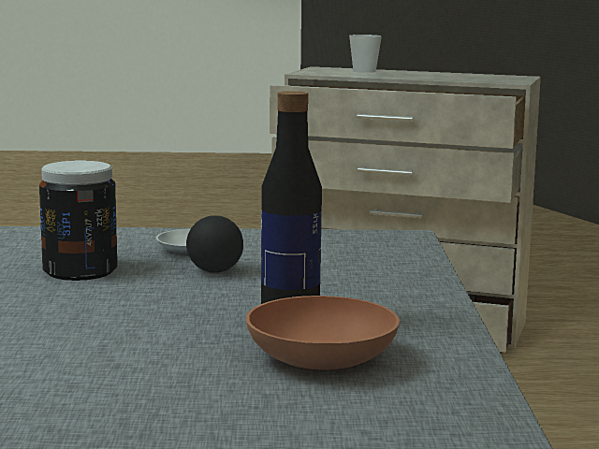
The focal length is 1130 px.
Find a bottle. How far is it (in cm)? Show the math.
Position in the image: (291, 208)
Opposite edges: (291, 91), (291, 296)
Apparent span = 296 − 91 = 205 px
Physical span ≈ 20.2 cm
Distance from the camera = focal length × physical span ÷ apparent span = 1130 × 20.2 ÷ 205 = 111.3 cm
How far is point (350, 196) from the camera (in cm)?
294.2
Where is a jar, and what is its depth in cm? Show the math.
Position in the image: (78, 220)
Opposite edges: (76, 161), (79, 279)
Apparent span = √((79 − 76)² + (279 − 161)²) = 118 px
Physical span ≈ 13.7 cm
Distance from the camera = focal length × physical span ÷ apparent span = 1130 × 13.7 ÷ 118 = 131.2 cm
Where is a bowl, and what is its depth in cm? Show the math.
Position in the image: (322, 326)
Opposite edges: (250, 332), (396, 332)
Apparent span = 396 − 250 = 146 px
Physical span ≈ 12.9 cm
Distance from the camera = focal length × physical span ÷ apparent span = 1130 × 12.9 ÷ 146 = 99.8 cm
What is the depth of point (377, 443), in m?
0.855
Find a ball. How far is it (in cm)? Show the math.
Position in the image: (214, 243)
Opposite edges: (194, 264), (235, 223)
Apparent span = √((235 − 194)² + (264 − 223)²) = 58 px
Physical span ≈ 6.5 cm
Distance from the camera = focal length × physical span ÷ apparent span = 1130 × 6.5 ÷ 58 = 126.6 cm
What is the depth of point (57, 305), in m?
1.184
